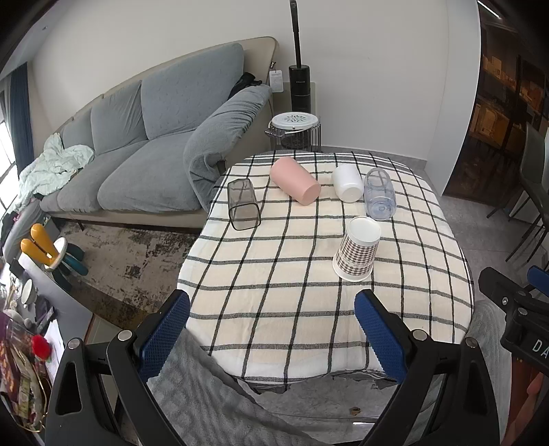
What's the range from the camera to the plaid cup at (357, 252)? 28.8 centimetres
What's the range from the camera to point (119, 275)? 96.0 centimetres
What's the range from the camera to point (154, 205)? 79.2 centimetres
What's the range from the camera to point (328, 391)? 56.7 centimetres
